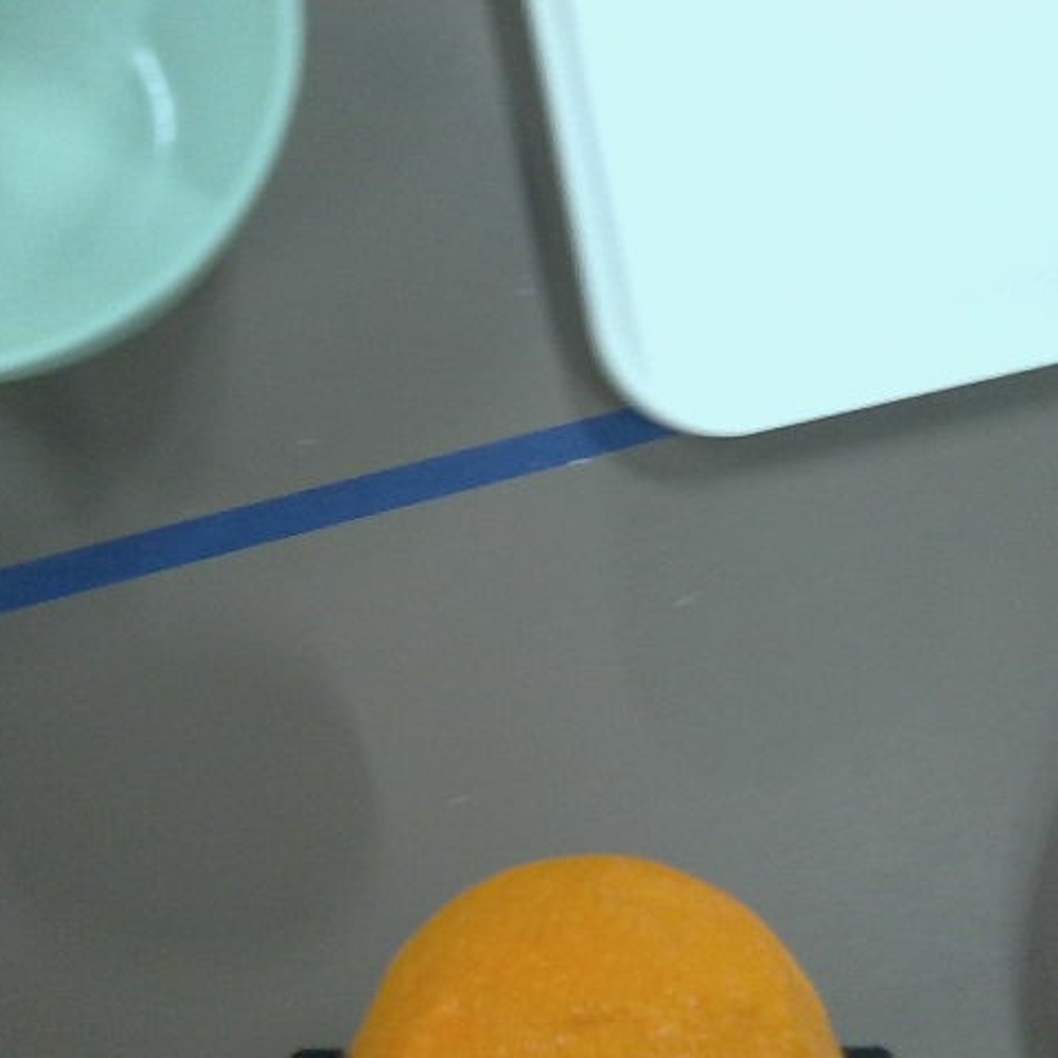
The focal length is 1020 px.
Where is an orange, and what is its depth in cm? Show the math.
Position in the image: (589, 957)
Edges: (397, 956), (792, 956)
Size in the image = 792 − 397 = 395 px
Physical size ≈ 5.7 cm
Distance from the camera = focal length × physical size ÷ size in the image = 1020 × 5.7 ÷ 395 = 14.7 cm
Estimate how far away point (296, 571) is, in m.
0.250
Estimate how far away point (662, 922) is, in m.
0.141
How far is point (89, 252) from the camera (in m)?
0.223
